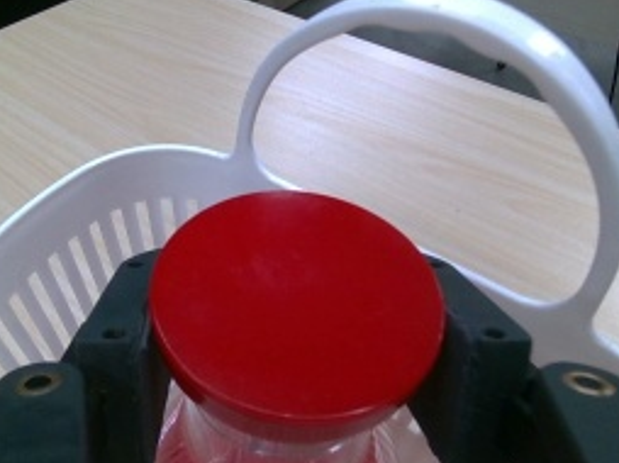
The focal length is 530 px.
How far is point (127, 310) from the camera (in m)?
0.078
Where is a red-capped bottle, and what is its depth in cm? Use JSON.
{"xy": [298, 313], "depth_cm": 7.0}
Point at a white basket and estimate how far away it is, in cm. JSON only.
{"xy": [18, 298], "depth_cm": 14.9}
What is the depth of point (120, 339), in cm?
6.9
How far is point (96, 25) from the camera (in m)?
0.424
